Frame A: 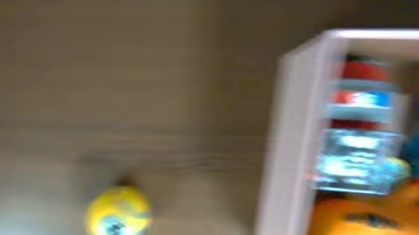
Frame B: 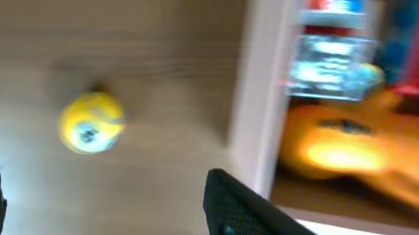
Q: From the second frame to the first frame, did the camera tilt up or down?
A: up
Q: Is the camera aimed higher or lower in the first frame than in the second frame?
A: higher
